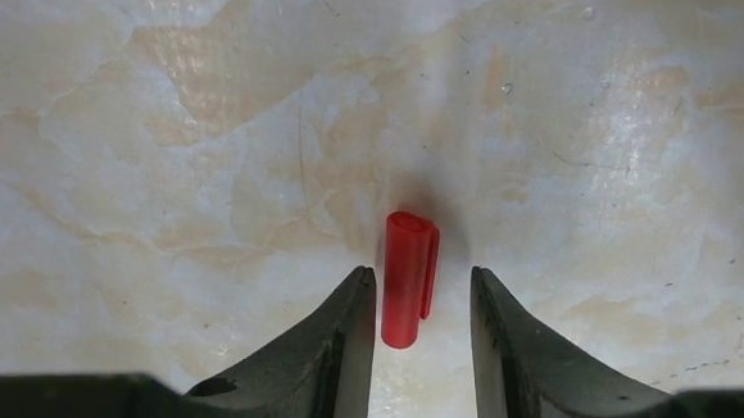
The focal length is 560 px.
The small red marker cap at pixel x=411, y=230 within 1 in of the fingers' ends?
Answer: yes
